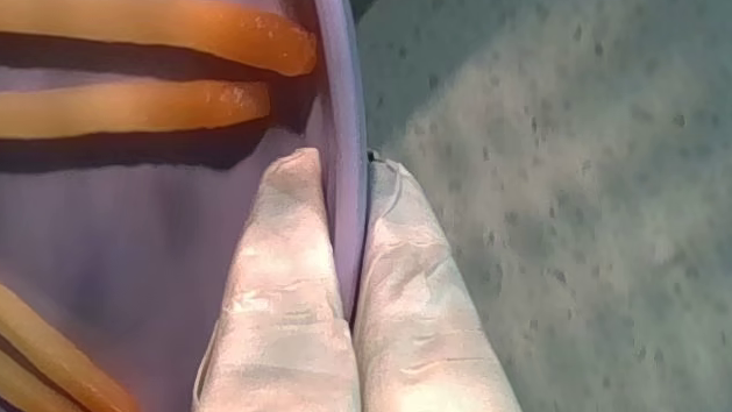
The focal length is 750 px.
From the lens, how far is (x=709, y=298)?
18.9 centimetres

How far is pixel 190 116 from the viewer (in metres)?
0.14

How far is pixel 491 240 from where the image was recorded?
0.691ft

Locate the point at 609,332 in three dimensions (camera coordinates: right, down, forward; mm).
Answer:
(61, 32, 202)

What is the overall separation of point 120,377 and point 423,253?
0.308ft

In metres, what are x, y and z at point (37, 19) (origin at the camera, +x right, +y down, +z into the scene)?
(-0.069, -0.039, 0.150)

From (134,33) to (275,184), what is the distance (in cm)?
5.1

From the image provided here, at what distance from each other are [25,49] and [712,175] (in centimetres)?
15.7

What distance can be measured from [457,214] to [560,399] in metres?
0.06

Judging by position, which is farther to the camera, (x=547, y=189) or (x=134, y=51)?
(x=547, y=189)

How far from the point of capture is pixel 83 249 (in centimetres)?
16.3

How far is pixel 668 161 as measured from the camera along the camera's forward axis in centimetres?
18.7

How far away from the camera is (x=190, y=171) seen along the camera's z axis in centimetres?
14.6

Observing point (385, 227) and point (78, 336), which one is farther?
point (78, 336)

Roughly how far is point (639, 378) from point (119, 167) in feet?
0.46

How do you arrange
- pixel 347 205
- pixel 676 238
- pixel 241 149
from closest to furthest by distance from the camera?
pixel 347 205, pixel 241 149, pixel 676 238

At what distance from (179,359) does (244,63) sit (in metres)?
0.07

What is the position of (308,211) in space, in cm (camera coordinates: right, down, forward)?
(-0.8, 0.1, 10.8)

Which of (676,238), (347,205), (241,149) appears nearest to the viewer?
(347,205)

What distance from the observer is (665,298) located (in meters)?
0.19

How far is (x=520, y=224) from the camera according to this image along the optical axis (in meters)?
0.21

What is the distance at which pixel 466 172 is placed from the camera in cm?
20.8

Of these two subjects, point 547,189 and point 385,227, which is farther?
point 547,189
